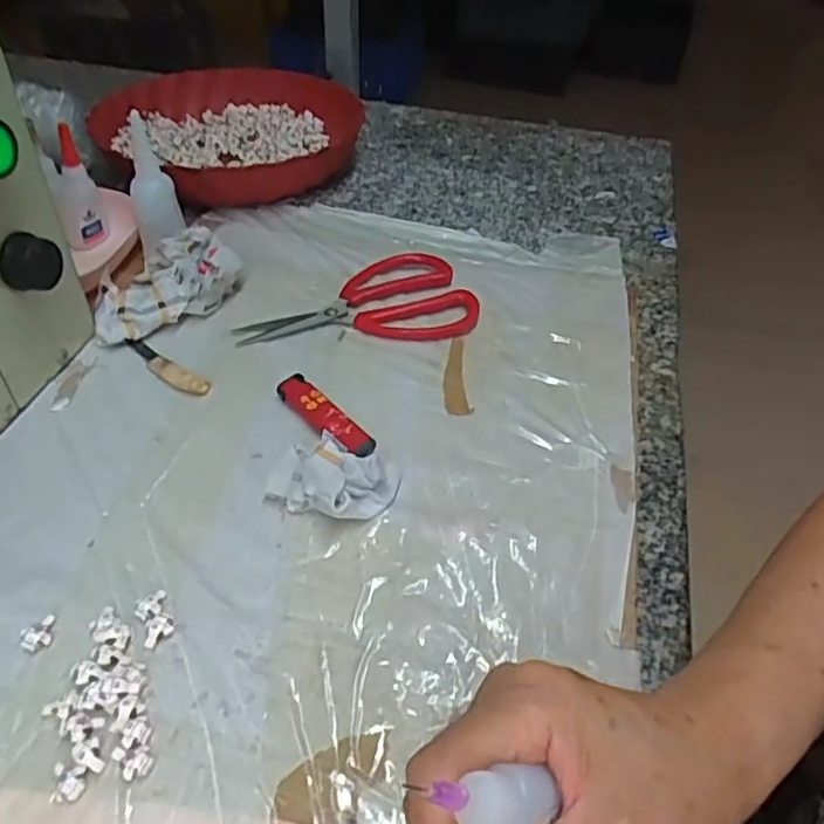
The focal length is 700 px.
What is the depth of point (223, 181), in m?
0.639
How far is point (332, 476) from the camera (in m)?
0.347
